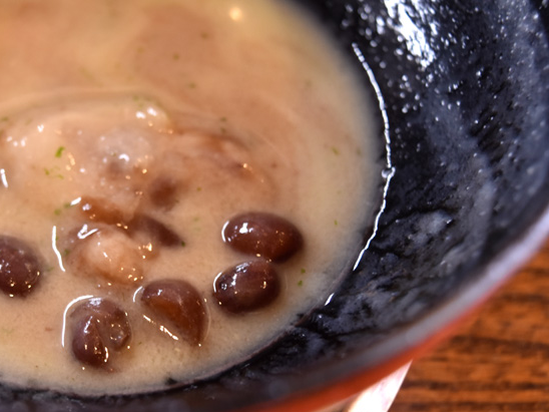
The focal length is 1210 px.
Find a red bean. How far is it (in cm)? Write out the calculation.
Pixel: (263, 236)
Edges: (223, 229), (303, 244)
Size in pixels = √((303 - 223)² + (244 - 229)²) = 81 px
True size ≈ 1.2 cm
Distance from the camera = focal length · true size / size in pixels = 1210 · 1.2 / 81 = 17.9 cm
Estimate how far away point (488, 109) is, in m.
0.172
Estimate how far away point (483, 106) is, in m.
0.173
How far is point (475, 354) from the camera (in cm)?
18.2
